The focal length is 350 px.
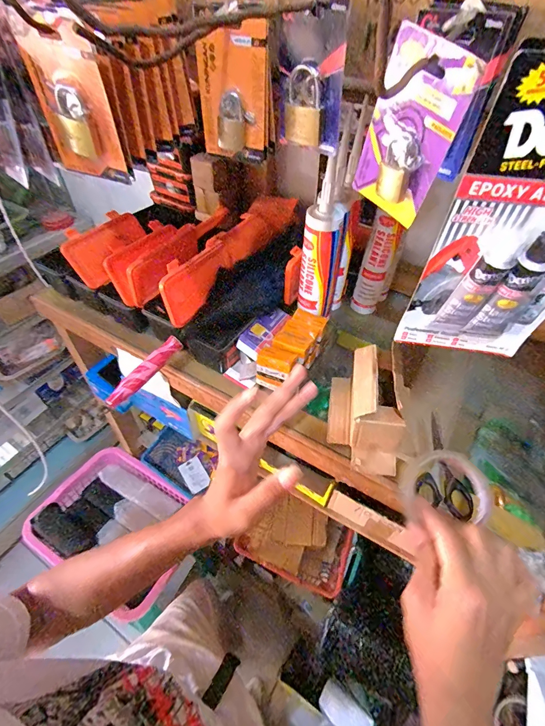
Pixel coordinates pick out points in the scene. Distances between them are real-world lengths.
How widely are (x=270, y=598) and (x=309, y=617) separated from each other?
0.498 feet

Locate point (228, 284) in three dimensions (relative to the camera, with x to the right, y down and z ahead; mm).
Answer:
(-67, -120, 539)

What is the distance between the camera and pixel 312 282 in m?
0.507

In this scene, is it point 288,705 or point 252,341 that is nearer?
point 252,341

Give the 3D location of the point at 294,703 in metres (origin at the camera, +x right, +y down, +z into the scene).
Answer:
(0.071, 1.072, 1.106)

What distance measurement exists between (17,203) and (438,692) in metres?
1.350

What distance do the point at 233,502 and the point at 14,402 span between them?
129.2 centimetres

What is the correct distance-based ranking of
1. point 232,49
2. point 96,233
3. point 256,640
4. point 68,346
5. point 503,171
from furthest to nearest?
1. point 256,640
2. point 68,346
3. point 96,233
4. point 232,49
5. point 503,171

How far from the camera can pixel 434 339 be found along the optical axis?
0.945 ft

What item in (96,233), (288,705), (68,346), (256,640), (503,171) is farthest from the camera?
(256,640)

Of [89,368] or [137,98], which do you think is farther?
[89,368]

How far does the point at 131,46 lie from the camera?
267mm

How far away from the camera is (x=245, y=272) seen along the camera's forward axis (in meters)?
0.555

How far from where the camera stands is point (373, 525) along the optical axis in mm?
640

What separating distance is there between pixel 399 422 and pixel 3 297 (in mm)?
1202

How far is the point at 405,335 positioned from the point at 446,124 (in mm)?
148

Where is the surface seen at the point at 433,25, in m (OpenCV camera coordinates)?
(0.097, -0.205, 0.213)

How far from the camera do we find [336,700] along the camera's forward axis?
108.0 centimetres

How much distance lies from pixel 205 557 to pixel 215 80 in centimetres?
143.8

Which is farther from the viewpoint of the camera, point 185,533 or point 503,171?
point 185,533

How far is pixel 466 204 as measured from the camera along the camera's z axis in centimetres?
20.3

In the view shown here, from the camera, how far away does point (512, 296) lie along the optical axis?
8.89 inches

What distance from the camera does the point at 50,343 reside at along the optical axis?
128.1 cm
